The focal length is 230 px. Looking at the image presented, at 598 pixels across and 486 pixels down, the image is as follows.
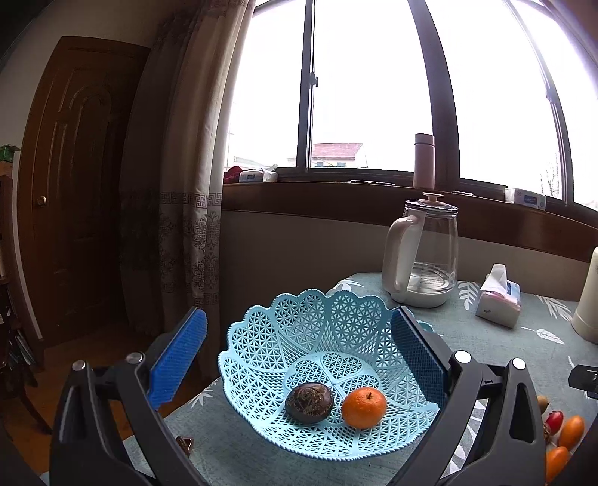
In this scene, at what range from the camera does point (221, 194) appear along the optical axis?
0.853m

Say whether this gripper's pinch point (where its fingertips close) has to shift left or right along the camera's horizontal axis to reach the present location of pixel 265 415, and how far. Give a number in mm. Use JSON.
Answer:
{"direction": "left", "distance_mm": 25}

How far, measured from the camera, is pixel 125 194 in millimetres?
1041

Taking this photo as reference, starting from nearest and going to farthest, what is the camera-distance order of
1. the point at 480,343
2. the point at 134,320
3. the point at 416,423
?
the point at 416,423, the point at 480,343, the point at 134,320

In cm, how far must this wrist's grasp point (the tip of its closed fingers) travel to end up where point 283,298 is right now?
14.7

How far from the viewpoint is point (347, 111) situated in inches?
30.36

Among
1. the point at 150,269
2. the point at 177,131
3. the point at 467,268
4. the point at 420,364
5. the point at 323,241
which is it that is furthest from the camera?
the point at 150,269

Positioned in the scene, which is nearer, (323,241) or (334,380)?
(334,380)

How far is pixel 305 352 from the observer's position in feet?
0.829

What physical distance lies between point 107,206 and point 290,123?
1.233 metres

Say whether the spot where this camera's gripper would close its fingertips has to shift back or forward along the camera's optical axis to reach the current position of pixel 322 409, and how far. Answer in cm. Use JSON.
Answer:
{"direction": "forward", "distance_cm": 2.6}

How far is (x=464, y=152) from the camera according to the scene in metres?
0.585

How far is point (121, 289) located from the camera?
1.221m

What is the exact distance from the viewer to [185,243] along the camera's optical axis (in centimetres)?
89.6

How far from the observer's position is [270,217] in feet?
2.685

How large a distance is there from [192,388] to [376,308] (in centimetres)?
107.2

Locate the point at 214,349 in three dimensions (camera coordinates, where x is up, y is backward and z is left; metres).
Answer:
(-0.473, -0.927, 0.377)

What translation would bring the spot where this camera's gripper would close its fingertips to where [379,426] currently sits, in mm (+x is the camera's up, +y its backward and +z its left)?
(-119, -11, -71)

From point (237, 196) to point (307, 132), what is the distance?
0.375 m

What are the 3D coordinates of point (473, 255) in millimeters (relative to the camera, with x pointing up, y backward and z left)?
(-26, -497, -484)

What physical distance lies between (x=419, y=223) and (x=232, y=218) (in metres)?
0.736

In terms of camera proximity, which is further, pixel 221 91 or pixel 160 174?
pixel 160 174

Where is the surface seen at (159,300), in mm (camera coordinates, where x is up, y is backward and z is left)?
(-305, -1092, 765)

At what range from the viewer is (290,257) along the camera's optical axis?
0.796 meters

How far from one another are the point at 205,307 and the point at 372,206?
738mm

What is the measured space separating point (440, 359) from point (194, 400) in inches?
8.39
